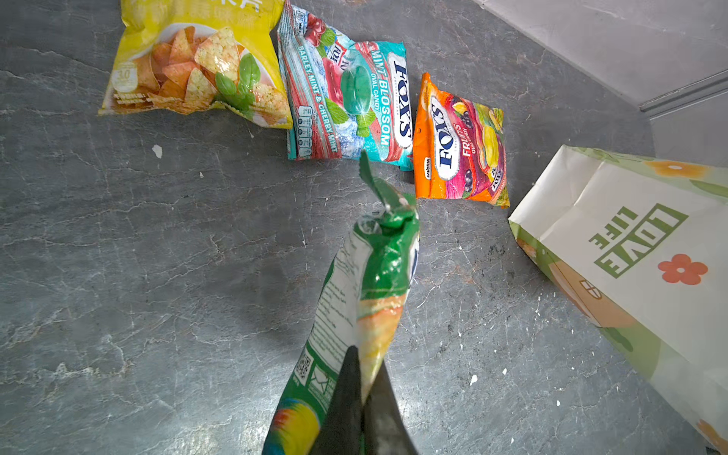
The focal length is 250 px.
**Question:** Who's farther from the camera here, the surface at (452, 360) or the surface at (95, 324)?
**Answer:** My answer is the surface at (452, 360).

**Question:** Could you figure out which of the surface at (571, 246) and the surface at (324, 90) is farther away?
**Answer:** My answer is the surface at (571, 246).

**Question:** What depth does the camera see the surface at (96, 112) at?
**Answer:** About 191 millimetres from the camera.

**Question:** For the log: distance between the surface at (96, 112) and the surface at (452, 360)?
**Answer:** ~388 millimetres

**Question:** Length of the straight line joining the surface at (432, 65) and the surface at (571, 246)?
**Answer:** roughly 265 millimetres

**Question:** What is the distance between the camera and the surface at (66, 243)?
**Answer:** Depth: 173 millimetres.

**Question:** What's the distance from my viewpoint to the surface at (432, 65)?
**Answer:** Maybe 341 millimetres.

